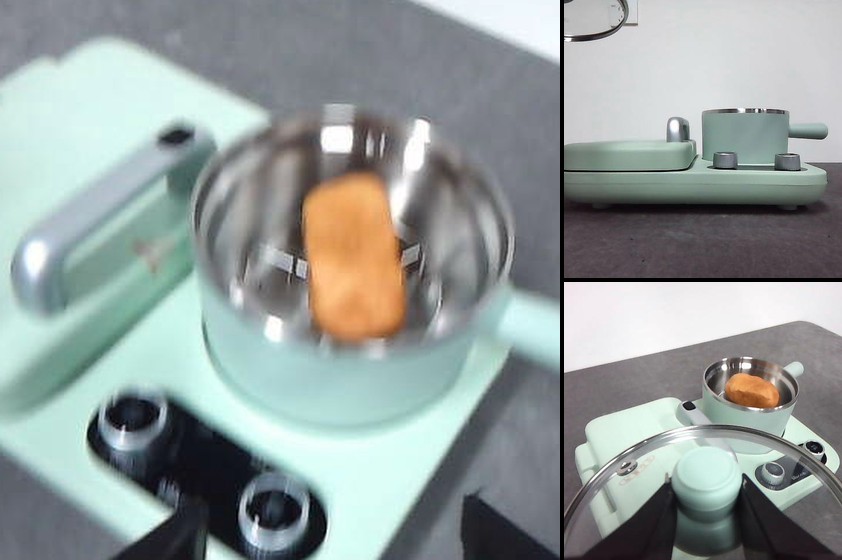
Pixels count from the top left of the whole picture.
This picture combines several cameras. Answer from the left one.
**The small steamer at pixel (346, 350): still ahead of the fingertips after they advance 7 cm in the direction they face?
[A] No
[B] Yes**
B

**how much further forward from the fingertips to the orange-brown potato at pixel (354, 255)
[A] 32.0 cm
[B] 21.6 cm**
B

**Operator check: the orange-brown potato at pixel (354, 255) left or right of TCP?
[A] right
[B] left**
A

